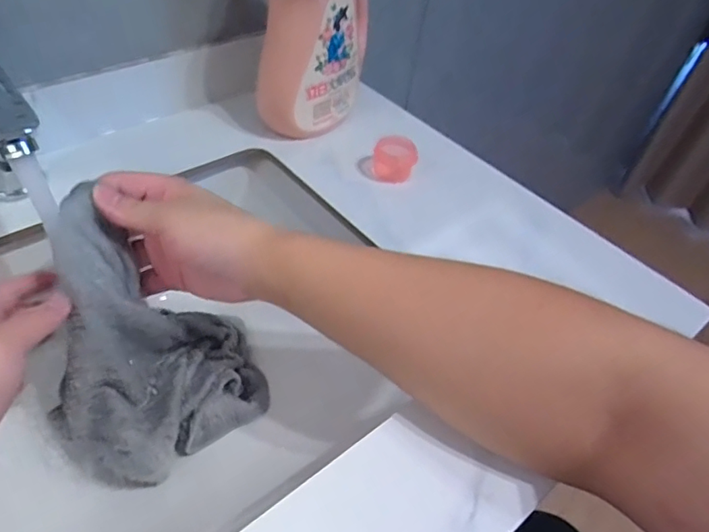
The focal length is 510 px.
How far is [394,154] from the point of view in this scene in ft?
1.632

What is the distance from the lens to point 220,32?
0.521 m

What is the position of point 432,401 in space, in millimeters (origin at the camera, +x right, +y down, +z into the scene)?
(47, 81, 310)

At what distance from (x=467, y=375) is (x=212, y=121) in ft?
1.285

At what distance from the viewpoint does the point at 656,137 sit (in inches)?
70.82

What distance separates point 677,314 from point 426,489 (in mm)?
287

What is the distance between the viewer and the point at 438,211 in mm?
479

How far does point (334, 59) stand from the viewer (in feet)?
1.625

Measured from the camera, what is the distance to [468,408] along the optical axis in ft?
0.977

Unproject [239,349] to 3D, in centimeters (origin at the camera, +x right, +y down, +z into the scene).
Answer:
(-10.7, 7.7, 46.5)

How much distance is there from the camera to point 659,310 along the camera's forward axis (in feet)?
1.495

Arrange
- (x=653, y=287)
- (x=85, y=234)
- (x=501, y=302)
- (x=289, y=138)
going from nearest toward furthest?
(x=501, y=302), (x=85, y=234), (x=653, y=287), (x=289, y=138)

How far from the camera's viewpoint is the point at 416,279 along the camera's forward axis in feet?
1.030

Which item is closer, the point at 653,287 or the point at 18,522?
the point at 18,522

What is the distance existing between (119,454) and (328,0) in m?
0.413

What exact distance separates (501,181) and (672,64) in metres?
1.451

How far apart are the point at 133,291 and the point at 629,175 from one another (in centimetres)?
199.5

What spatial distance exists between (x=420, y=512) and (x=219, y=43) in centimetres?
46.5

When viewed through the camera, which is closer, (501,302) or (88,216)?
(501,302)

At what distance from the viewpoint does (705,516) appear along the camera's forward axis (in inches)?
8.92

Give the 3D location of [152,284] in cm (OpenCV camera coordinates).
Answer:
(-15.6, 1.4, 38.3)

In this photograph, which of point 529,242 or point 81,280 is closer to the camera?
point 81,280

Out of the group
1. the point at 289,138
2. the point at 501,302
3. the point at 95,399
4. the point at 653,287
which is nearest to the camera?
the point at 501,302
